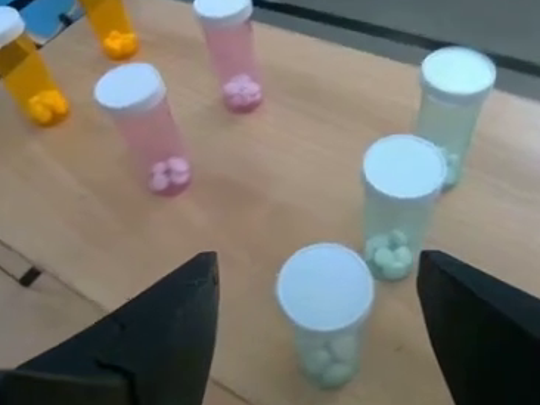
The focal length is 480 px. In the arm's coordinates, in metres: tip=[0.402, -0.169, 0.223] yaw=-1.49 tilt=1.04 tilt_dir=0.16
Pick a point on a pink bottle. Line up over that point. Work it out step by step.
Pink bottle: pixel (129, 89)
Where the gripper would land: (332, 307)
Offset right in the picture ≈ -0.073 m
Offset up in the picture ≈ 0.093 m
Picture right, in the arm's axes = (cos(yaw), sin(yaw)) = (cos(-1.49), sin(-1.49)) = (0.081, -0.997)
Picture up, in the arm's axes = (-sin(yaw), cos(yaw)) = (0.997, 0.081)
Move = offset right · picture right + offset up · picture up = -0.073 · (0.081, -0.997) + 0.093 · (0.997, 0.081) = (0.087, 0.080) m
New position = tip + move = (0.402, -0.169) + (0.087, 0.080) = (0.489, -0.089) m
Length of the move = √(0.087² + 0.080²) = 0.118 m
Lined up already (within 0.02 m)? 0.118 ≥ 0.02, so no
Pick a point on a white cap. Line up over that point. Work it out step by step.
White cap: pixel (325, 278)
Where the gripper would land: (332, 307)
Offset right in the picture ≈ -0.001 m
Offset up in the picture ≈ 0.009 m
Picture right, in the arm's axes = (cos(yaw), sin(yaw)) = (cos(-1.49), sin(-1.49)) = (0.081, -0.997)
Picture up, in the arm's axes = (-sin(yaw), cos(yaw)) = (0.997, 0.081)
Move = offset right · picture right + offset up · picture up = -0.001 · (0.081, -0.997) + 0.009 · (0.997, 0.081) = (0.009, 0.002) m
New position = tip + move = (0.402, -0.169) + (0.009, 0.002) = (0.411, -0.167) m
Length of the move = √(0.009² + 0.002²) = 0.009 m
Lined up already (within 0.02 m)? 0.009 < 0.02, so yes
